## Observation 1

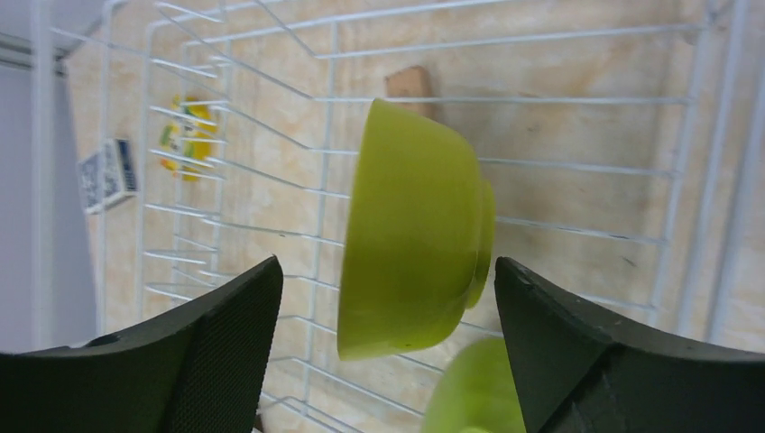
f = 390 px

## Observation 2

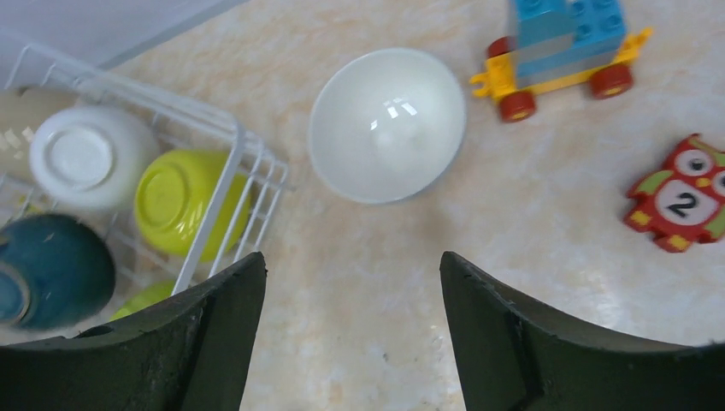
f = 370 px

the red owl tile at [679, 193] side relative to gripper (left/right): Right.
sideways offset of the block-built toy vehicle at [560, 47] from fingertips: Right 125 mm.
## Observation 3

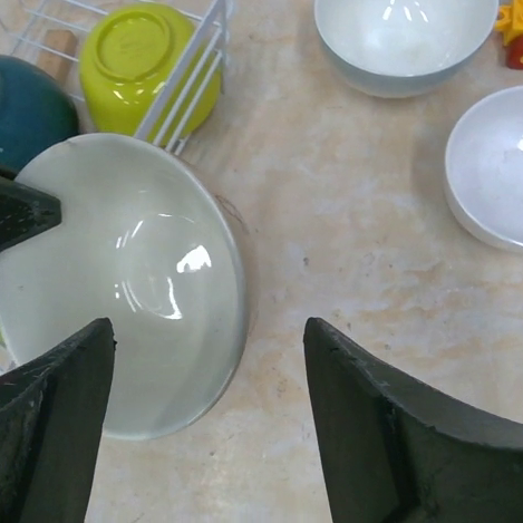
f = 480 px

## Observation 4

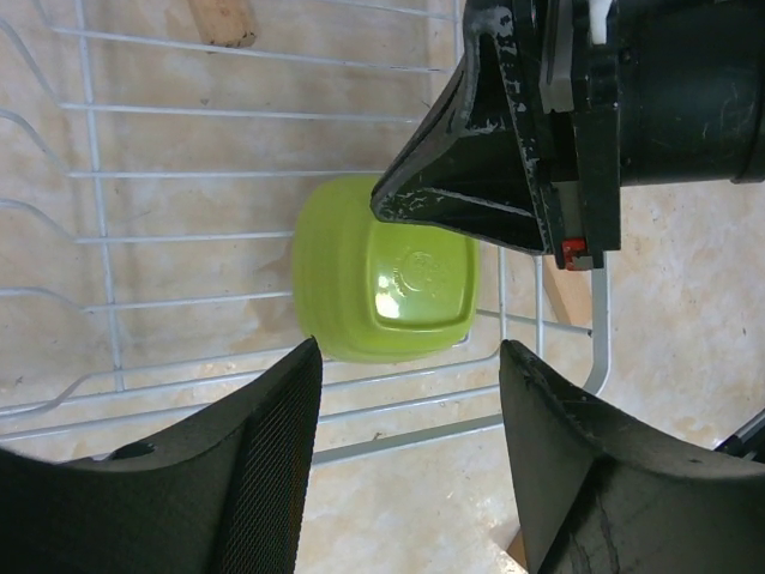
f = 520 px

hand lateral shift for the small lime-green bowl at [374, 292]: Left 17 mm.
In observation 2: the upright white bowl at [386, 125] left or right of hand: Right.
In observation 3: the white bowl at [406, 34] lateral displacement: Right 151 mm.
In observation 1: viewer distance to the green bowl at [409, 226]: 125 mm.
